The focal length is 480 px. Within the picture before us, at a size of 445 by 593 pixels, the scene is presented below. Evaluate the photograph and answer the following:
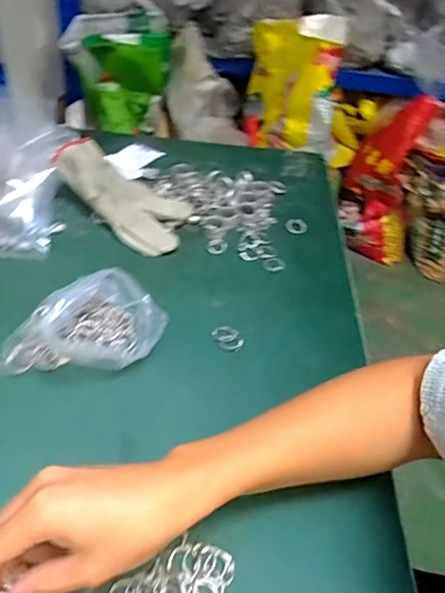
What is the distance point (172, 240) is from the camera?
1.847 feet

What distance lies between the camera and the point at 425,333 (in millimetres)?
1547

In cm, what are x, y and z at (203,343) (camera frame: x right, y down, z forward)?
(-1.9, 4.5, 46.5)

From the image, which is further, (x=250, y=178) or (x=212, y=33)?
(x=212, y=33)

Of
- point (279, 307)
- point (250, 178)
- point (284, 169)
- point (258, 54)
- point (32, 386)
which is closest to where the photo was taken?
point (32, 386)

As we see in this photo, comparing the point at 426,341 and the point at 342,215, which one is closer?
the point at 426,341

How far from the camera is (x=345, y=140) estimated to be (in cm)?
179.6

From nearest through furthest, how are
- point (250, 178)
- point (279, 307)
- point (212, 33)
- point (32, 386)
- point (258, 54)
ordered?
point (32, 386), point (279, 307), point (250, 178), point (258, 54), point (212, 33)

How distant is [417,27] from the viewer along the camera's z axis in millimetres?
1610

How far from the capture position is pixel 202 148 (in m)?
0.751

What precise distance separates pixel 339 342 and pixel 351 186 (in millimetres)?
1338

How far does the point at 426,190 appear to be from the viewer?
5.596 ft

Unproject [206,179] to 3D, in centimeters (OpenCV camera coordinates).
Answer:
(-2.2, -16.2, 65.6)

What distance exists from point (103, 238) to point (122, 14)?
1.240 m

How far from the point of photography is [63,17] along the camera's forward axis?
1.543 meters

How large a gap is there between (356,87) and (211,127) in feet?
1.909

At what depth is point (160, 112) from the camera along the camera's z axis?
4.988ft

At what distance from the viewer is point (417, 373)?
35.7 centimetres

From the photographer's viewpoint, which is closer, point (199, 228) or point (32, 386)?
point (32, 386)

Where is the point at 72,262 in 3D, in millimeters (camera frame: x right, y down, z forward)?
(-169, -38, 532)

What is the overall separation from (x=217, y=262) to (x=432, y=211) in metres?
1.415

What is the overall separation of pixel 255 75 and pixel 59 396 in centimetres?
137.1

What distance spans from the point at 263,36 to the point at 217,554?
140.9 centimetres
